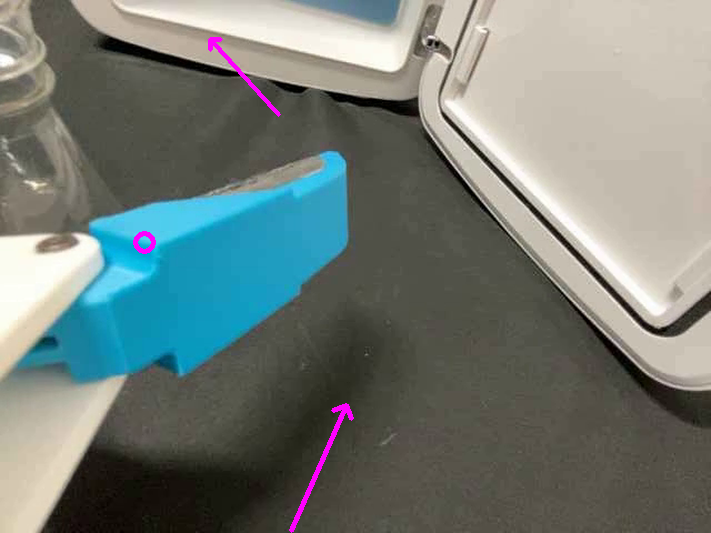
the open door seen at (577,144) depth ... 0.257 m
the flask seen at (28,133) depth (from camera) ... 0.142 m
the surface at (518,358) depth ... 0.245 m
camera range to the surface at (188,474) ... 0.177 m
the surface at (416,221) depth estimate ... 0.302 m
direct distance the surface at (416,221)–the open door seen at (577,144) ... 0.097 m
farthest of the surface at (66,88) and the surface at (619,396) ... The surface at (66,88)
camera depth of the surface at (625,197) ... 0.237 m
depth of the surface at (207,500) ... 0.173 m
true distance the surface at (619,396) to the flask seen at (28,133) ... 0.268 m
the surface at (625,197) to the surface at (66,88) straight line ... 0.339 m
